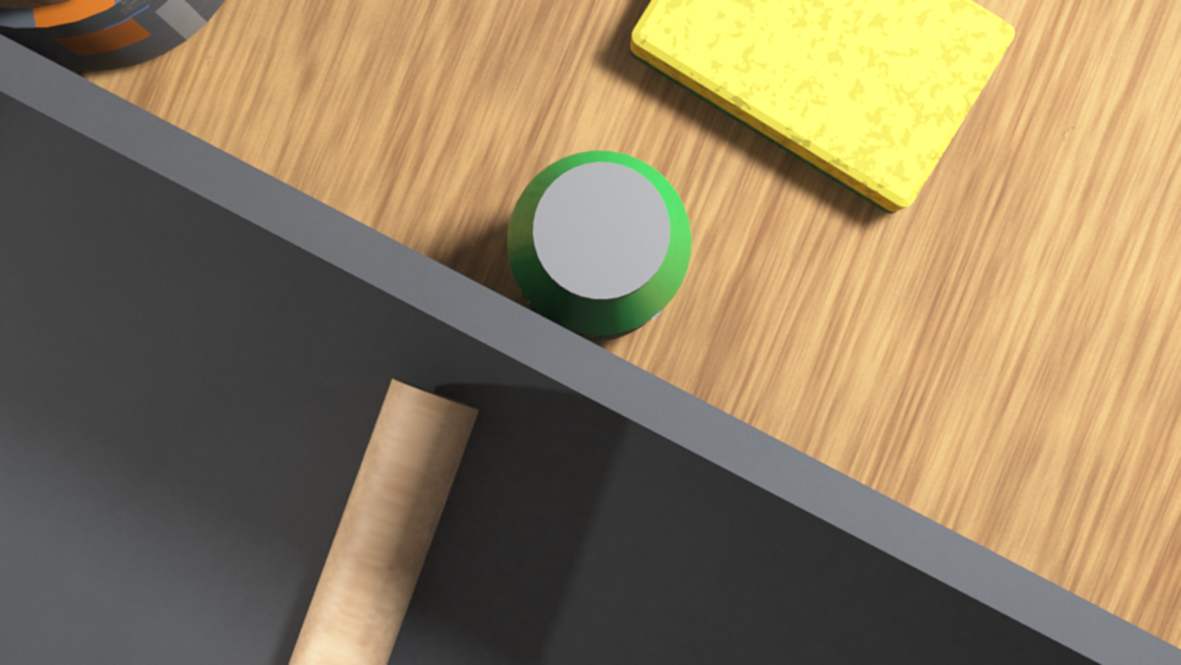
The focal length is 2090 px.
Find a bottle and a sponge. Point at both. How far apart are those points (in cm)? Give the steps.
Bottle: pixel (599, 244), depth ≈ 45.6 cm
Sponge: pixel (834, 78), depth ≈ 55.9 cm
Gap across the image ≈ 8.0 cm
Depth gap = 55.9 − 45.6 = 10.3 cm
Distance = √(gap across the image² + depth gap²) = √(8.0² + 10.3²) = 13.0 cm
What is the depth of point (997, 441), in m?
0.58
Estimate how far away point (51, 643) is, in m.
0.58
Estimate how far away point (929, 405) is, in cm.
58.5
